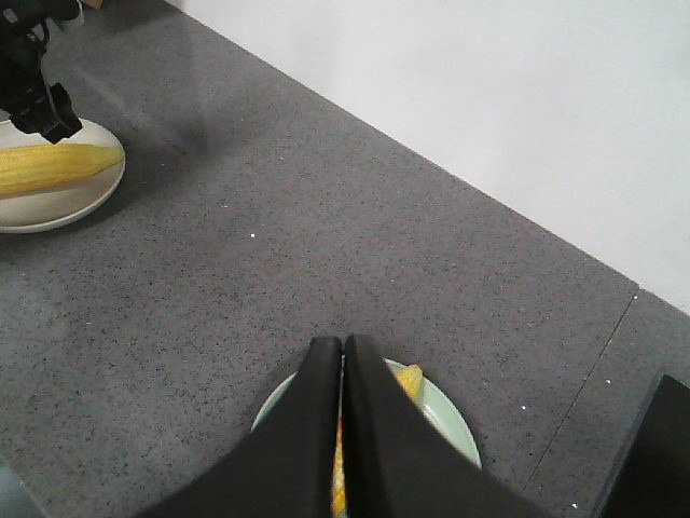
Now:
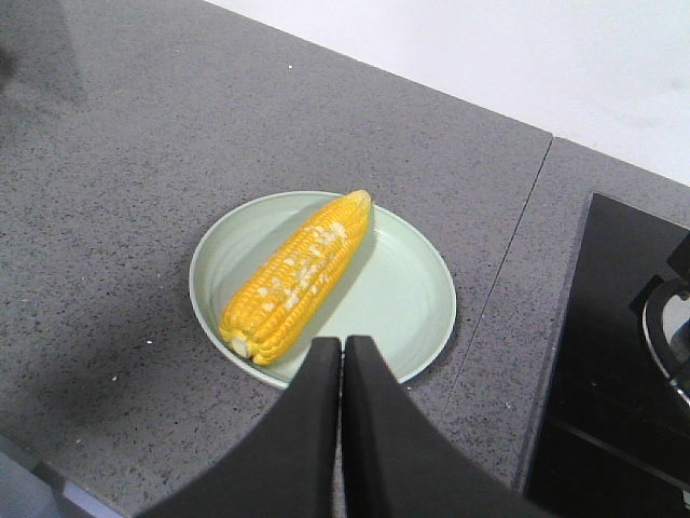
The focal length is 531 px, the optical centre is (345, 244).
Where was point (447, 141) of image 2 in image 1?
[521, 287]
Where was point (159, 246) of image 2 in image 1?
[230, 392]
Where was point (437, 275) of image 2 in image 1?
hidden
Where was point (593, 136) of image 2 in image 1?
[681, 298]
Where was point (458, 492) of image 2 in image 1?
on the gripper
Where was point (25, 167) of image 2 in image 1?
[137, 292]
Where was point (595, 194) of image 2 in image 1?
[666, 376]
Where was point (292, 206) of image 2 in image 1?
hidden
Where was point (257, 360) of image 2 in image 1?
out of view
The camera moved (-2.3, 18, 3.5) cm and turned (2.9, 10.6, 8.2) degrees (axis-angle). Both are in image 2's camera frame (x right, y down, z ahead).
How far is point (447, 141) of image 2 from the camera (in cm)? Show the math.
Same point in image 1: (521, 287)
Lens distortion: small
Corrected for the turn = (521, 287) rotated by (-2.9, -10.6, -8.2) degrees = (424, 294)
Shift in y = 294 - 141 = 153 px
Pixels from centre = 294 - 244 = 50 px
Depth = (focal length * move down - pixels from centre * move ahead) / shift = (531 * 18 - 50 * 3.5) / 153 = (9558 - 175) / 153 = 9383 / 153 = 61.3 cm
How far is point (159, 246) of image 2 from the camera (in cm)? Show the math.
Same point in image 1: (230, 392)
Lens distortion: small
Corrected for the turn = (230, 392) rotated by (-2.9, -10.6, -8.2) degrees = (146, 454)
Shift in y = 454 - 246 = 208 px
Pixels from centre = 454 - 244 = 210 px
Depth = (focal length * move down - pixels from centre * move ahead) / shift = (531 * 18 - 210 * 3.5) / 208 = (9558 - 735) / 208 = 8823 / 208 = 42.4 cm
